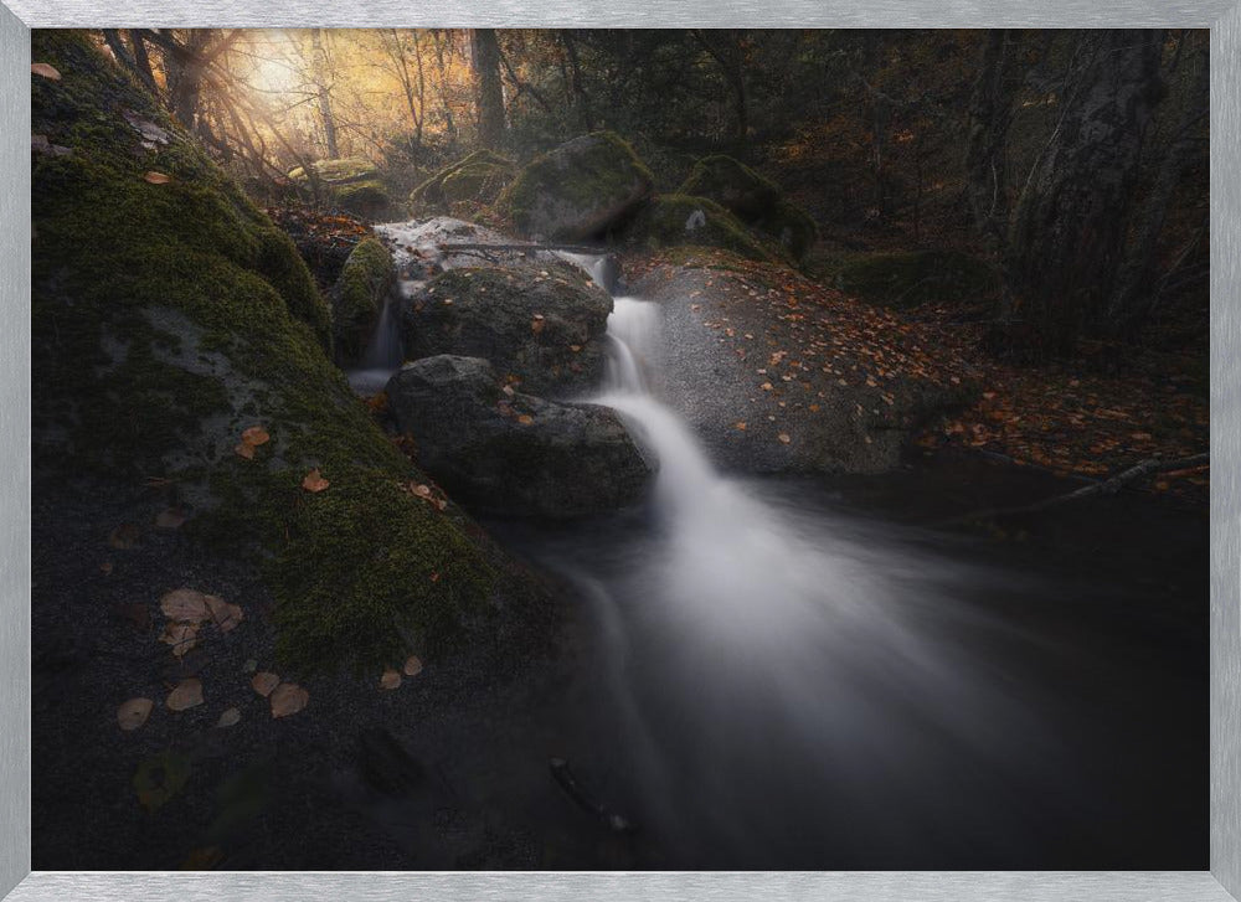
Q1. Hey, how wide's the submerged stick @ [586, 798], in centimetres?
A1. 2.9cm.

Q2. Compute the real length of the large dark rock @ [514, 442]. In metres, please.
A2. 0.912m.

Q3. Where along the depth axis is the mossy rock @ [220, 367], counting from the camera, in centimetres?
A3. 139.8cm.

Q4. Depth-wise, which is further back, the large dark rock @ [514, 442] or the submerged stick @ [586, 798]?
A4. The large dark rock.

